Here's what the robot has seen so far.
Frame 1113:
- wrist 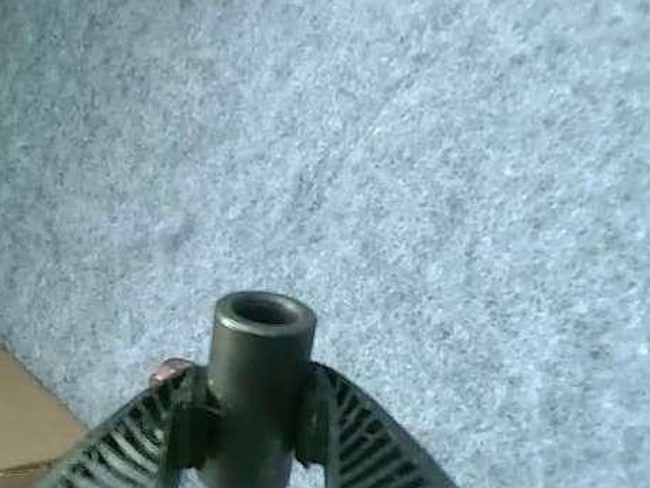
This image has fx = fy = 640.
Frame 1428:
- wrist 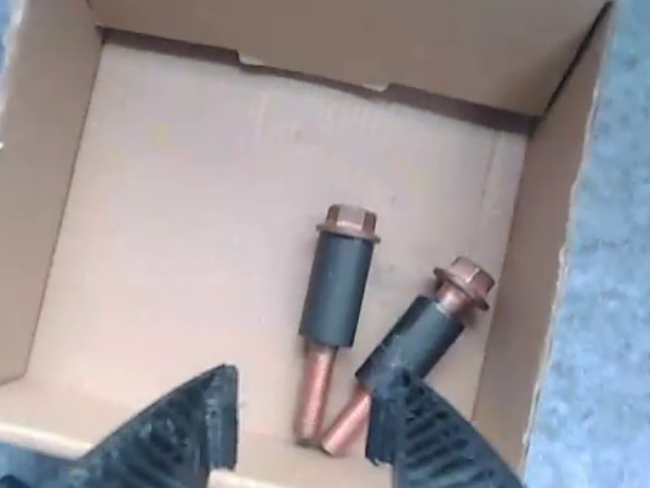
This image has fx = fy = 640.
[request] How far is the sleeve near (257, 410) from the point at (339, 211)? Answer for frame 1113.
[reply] About 10.8cm
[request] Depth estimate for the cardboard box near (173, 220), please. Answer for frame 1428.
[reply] About 21.6cm
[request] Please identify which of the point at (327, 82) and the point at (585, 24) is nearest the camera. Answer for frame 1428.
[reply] The point at (585, 24)
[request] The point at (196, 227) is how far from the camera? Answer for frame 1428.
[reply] About 21.6cm
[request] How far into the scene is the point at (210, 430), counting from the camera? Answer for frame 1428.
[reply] About 11.1cm
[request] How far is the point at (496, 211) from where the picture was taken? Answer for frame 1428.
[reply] About 21.8cm
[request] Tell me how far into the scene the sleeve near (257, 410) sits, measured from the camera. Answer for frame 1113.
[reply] About 11.3cm
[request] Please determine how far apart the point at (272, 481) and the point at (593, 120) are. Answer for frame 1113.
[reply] About 13.1cm
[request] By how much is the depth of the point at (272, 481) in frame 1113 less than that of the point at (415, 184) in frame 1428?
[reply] 10.0cm
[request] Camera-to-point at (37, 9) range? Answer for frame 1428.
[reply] About 17.7cm
